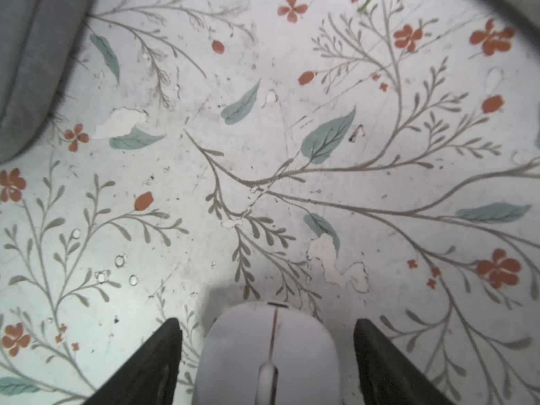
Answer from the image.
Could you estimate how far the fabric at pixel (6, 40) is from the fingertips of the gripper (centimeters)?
17.5 cm

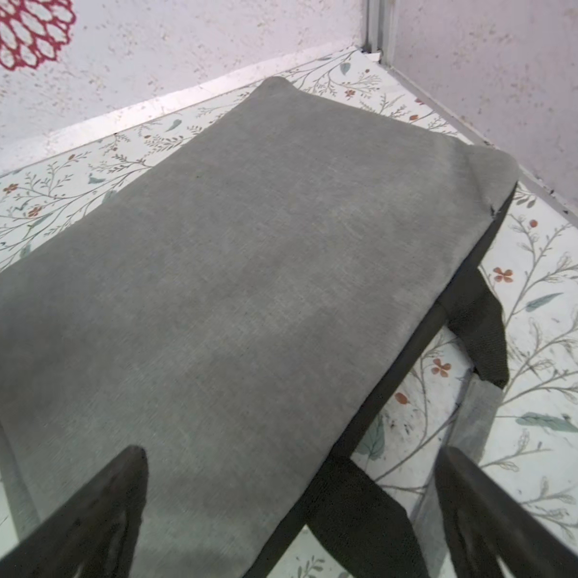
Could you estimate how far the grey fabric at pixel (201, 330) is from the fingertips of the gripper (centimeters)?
14.2 cm

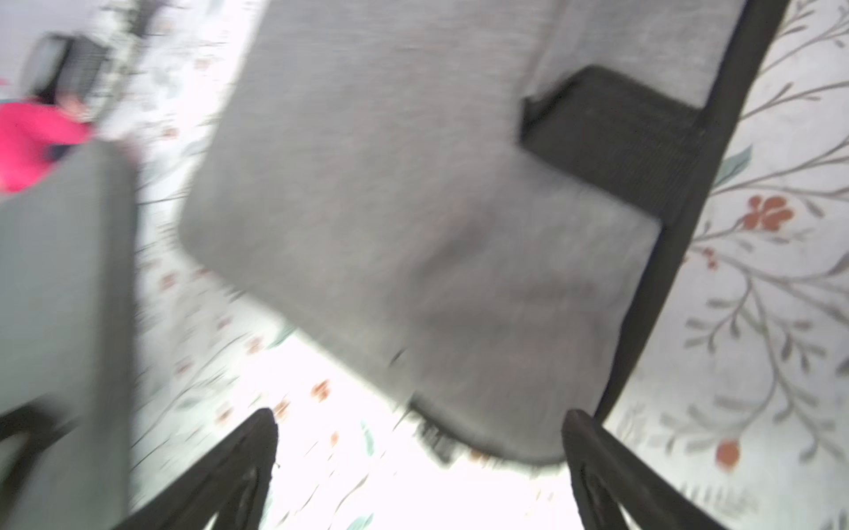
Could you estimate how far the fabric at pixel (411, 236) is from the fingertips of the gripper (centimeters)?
8.4 cm

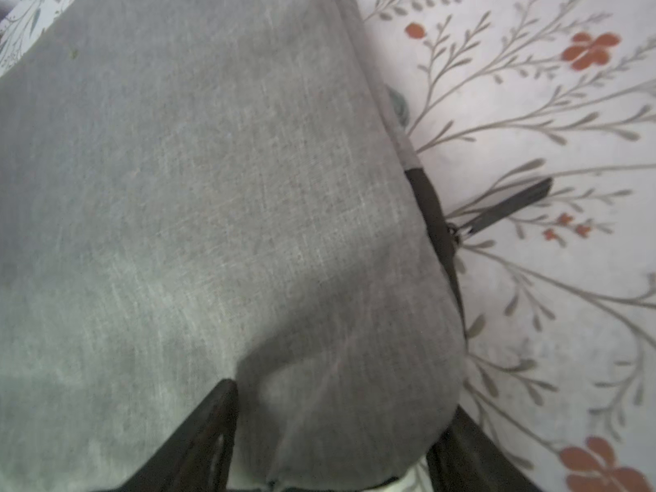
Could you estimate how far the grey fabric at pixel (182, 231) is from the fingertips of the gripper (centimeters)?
7.9 cm

